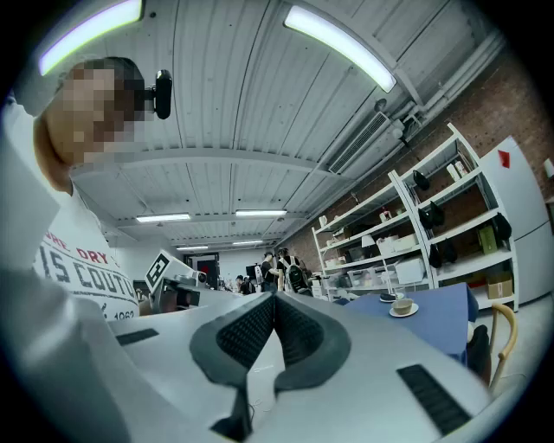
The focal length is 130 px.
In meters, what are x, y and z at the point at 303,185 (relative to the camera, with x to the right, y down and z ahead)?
(0.573, -0.865, 2.699)

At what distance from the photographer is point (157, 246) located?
10.362ft

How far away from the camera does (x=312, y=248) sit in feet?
13.134

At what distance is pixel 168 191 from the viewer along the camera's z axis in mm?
2023

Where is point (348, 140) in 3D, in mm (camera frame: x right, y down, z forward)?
(1183, -1409, 1769)

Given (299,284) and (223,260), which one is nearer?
(299,284)

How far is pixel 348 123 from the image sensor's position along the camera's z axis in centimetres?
148.8

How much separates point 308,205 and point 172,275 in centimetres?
386.2

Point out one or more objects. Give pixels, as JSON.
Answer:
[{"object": "cup", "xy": [400, 307]}]

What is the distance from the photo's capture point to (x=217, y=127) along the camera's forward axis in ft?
4.341

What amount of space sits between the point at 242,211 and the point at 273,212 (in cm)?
68.2

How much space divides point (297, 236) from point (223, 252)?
3.375 meters

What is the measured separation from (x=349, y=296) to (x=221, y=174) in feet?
10.057

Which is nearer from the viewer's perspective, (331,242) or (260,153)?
(260,153)

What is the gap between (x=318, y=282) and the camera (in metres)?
3.002

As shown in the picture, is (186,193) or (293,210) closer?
(186,193)

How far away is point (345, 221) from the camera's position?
2414 millimetres

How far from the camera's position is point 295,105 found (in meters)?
1.234
